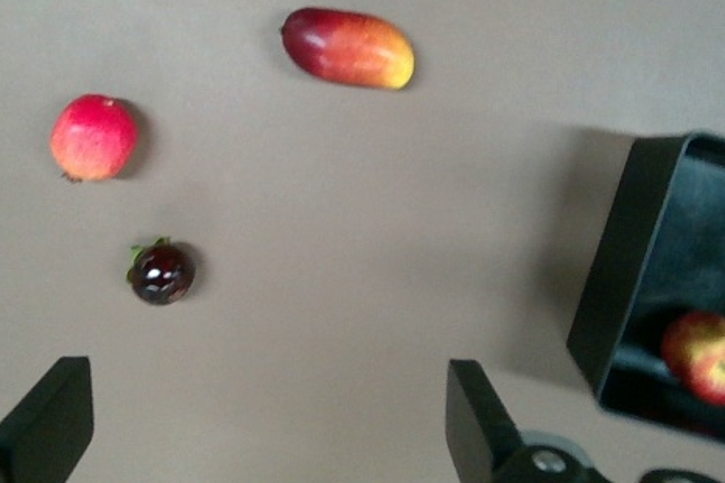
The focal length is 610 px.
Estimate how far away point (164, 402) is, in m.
0.628
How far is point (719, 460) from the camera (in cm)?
59.5
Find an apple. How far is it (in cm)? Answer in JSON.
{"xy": [714, 357], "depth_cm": 51.3}
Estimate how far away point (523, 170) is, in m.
0.576
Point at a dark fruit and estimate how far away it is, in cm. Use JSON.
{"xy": [164, 273], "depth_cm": 56.3}
